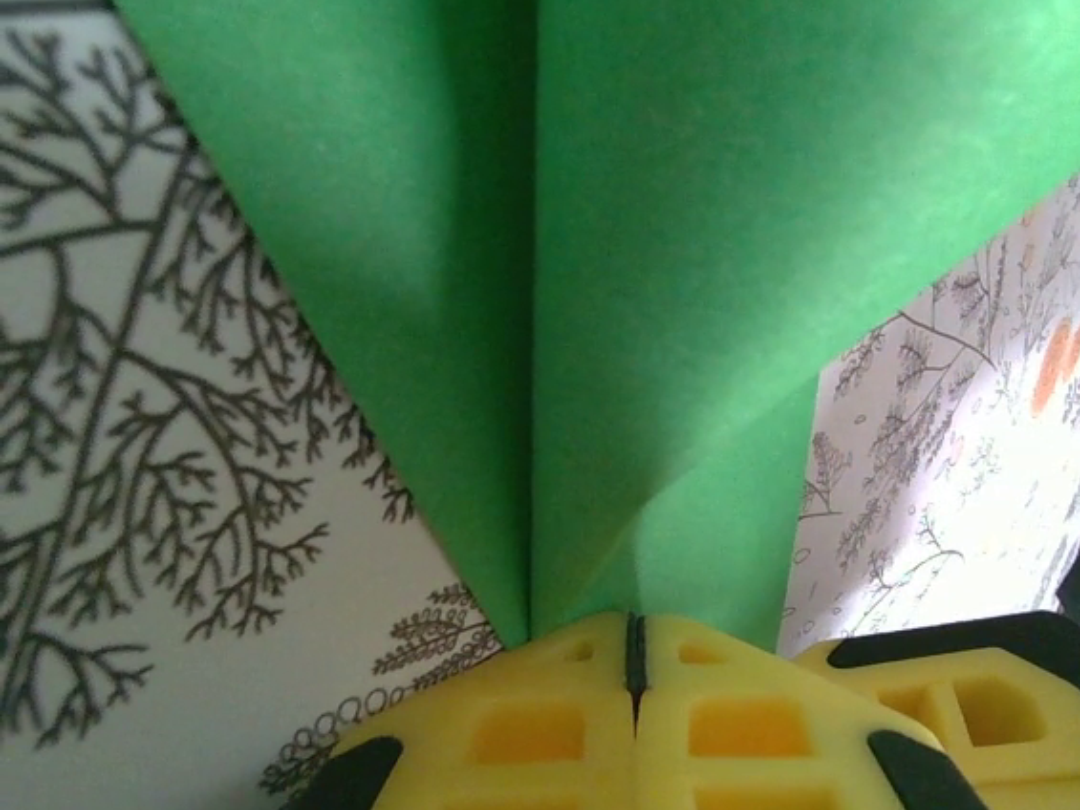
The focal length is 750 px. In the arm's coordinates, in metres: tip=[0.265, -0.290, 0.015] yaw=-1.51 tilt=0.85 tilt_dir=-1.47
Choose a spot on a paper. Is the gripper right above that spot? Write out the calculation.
Paper: at (803, 207)
Going straight down, the gripper lands at: (613, 640)
Offset right in the picture ≈ -0.003 m
Offset up in the picture ≈ 0.058 m
Picture right, in the arm's axes = (cos(yaw), sin(yaw)) = (cos(-1.51), sin(-1.51)) = (0.061, -0.998)
Picture up, in the arm's axes = (-sin(yaw), cos(yaw)) = (0.998, 0.061)
Move = offset right * picture right + offset up * picture up = -0.003 * (0.061, -0.998) + 0.058 * (0.998, 0.061) = (0.058, 0.007) m
New position = tip + move = (0.265, -0.290) + (0.058, 0.007) = (0.323, -0.283) m
Distance to move = sqrt(0.058^2 + 0.007^2) = 0.058 m
Lined up (within 0.02 m)? 0.058 >= 0.02, so no
